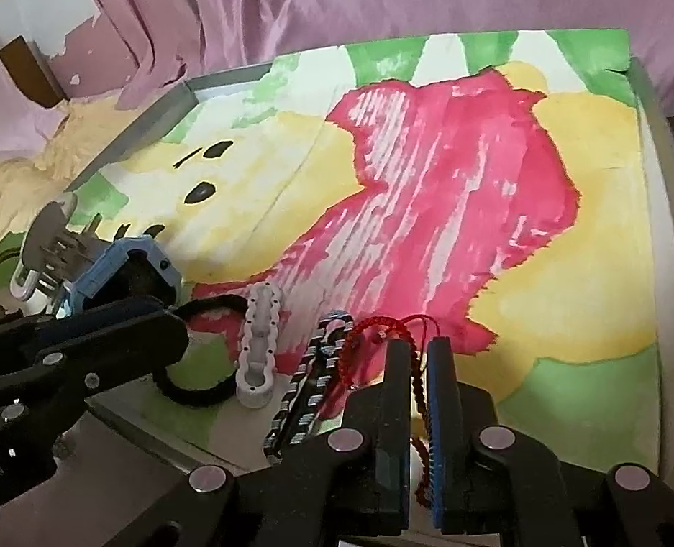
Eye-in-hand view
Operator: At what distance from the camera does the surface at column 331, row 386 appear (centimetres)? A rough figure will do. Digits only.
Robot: 14
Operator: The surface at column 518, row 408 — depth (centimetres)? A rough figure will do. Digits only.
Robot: 12
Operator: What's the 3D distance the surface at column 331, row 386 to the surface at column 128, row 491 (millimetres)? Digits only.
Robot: 98
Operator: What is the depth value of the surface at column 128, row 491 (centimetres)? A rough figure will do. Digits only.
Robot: 15
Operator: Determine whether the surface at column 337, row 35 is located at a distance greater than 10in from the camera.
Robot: Yes
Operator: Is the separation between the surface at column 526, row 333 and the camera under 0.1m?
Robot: No
